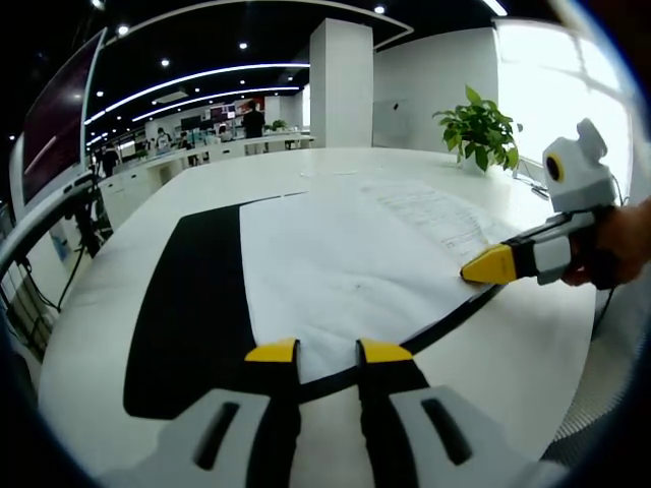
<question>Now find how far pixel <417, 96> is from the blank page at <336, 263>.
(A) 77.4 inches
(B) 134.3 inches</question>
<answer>B</answer>
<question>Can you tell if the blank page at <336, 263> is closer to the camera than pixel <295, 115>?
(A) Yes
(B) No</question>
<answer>A</answer>
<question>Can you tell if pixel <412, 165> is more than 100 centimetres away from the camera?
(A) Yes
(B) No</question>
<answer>B</answer>
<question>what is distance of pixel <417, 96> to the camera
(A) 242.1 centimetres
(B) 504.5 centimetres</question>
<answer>A</answer>
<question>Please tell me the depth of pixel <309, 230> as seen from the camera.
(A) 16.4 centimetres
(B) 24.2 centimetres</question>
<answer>B</answer>
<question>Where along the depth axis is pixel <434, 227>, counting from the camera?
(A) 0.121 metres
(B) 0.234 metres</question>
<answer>B</answer>
